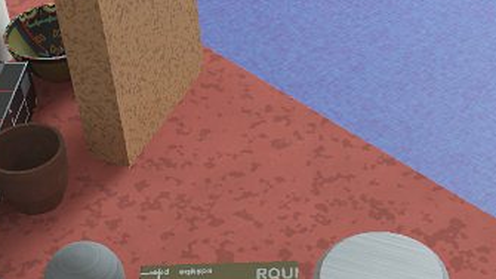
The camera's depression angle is 40°.
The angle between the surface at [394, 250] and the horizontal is 0°.
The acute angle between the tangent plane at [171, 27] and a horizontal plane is 90°.
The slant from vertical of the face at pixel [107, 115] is 0°.
